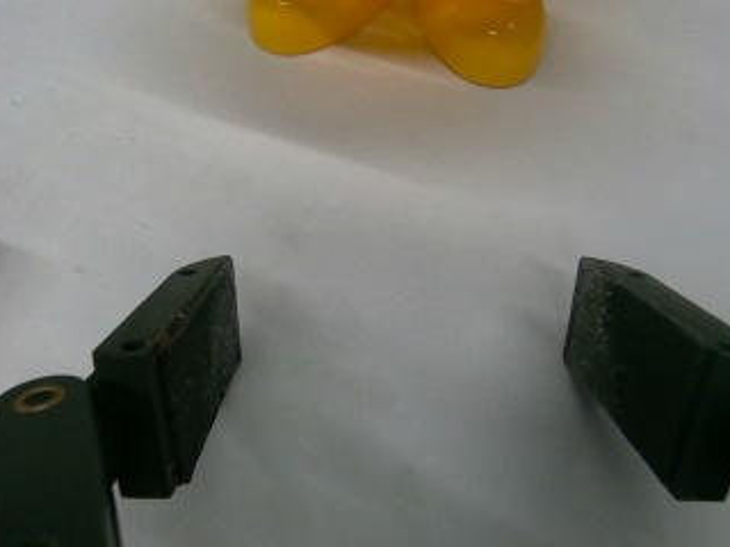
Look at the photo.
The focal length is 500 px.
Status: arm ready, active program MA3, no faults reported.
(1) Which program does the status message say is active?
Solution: The active program is MA3.
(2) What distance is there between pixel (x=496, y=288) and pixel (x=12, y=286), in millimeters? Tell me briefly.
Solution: As the crow flies, pixel (x=496, y=288) to pixel (x=12, y=286) is 109 mm.
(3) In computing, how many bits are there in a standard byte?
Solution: A standard byte has eight bits.
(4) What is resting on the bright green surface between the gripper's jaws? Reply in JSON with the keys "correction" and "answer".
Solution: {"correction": "The surface is not bright green; it is whitish-grey.", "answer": "Nothing is resting between the jaws."}
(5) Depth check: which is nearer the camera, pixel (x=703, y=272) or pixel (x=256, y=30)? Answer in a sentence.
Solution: Of pixel (x=703, y=272) and pixel (x=256, y=30), the camera is closer to pixel (x=703, y=272).
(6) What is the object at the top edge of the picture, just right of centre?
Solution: A shiny, rounded yellow-orange object, partly cut off
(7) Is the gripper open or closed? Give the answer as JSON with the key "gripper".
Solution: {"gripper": "open"}
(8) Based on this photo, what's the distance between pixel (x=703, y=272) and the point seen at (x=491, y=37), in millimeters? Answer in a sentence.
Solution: A string stretched from pixel (x=703, y=272) to the point seen at (x=491, y=37) would measure 78 mm.
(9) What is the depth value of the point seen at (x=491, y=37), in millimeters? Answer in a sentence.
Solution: The estimated depth of the point seen at (x=491, y=37) from the camera is 131 mm.
